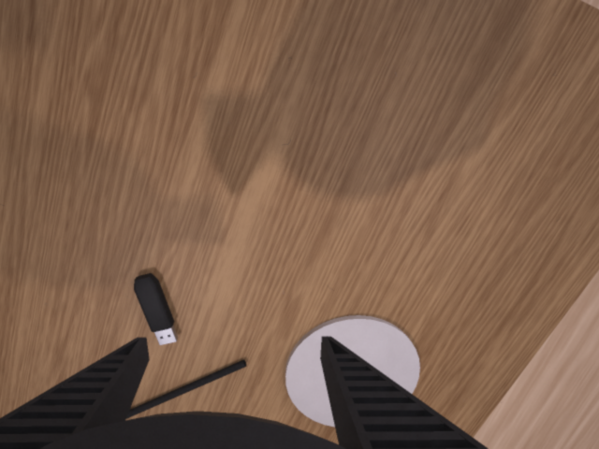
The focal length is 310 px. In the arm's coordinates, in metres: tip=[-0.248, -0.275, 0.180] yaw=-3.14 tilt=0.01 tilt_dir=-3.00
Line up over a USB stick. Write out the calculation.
USB stick: at (155, 308)
Going straight down, the gripper lands at: (243, 256)
Gap right in the image ≈ -0.056 m
Gap up in the image ≈ -0.031 m
Image right, in the arm's axes = (cos(yaw), sin(yaw)) = (cos(-3.14), sin(-3.14)) = (-1.000, -0.002)
Image up, in the arm's axes = (-sin(yaw), cos(yaw)) = (0.002, -1.000)
Move = gap right × image right + gap up × image up = -0.056 × (-1.000, -0.002) + (-0.031) × (0.002, -1.000) = (0.056, 0.031) m
New position = tip + move = (-0.248, -0.275) + (0.056, 0.031) = (-0.192, -0.244) m
Length of the move = √(0.056² + 0.031²) = 0.064 m
Lined up to begin with (within 0.02 m)? 0.064 ≥ 0.02, so no
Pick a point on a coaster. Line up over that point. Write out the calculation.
Coaster: at (362, 340)
Going straight down, the gripper lands at: (243, 256)
Gap right in the image ≈ 0.080 m
Gap up in the image ≈ -0.061 m
Image right, in the arm's axes = (cos(yaw), sin(yaw)) = (cos(-3.14), sin(-3.14)) = (-1.000, -0.002)
Image up, in the arm's axes = (-sin(yaw), cos(yaw)) = (0.002, -1.000)
Move = gap right × image right + gap up × image up = 0.080 × (-1.000, -0.002) + (-0.061) × (0.002, -1.000) = (-0.080, 0.061) m
New position = tip + move = (-0.248, -0.275) + (-0.080, 0.061) = (-0.328, -0.214) m
Length of the move = √((-0.080)² + 0.061²) = 0.101 m
Lined up to begin with (within 0.02 m)? 0.101 ≥ 0.02, so no
